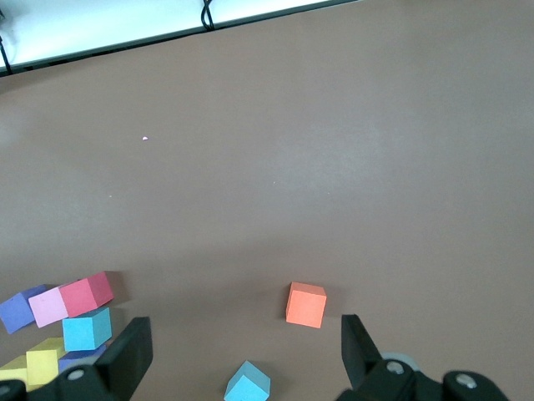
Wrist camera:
[request] Measure the width of the cube @ (306, 302) from the image. (in millimetres)
[reply] Roughly 65 mm.
[request] Give me the depth of the cube @ (306, 302). (in millimetres)
[reply] Roughly 574 mm.
[request] What's the camera depth reading for the light blue block @ (86, 332) (millimetres)?
[reply] Roughly 592 mm.
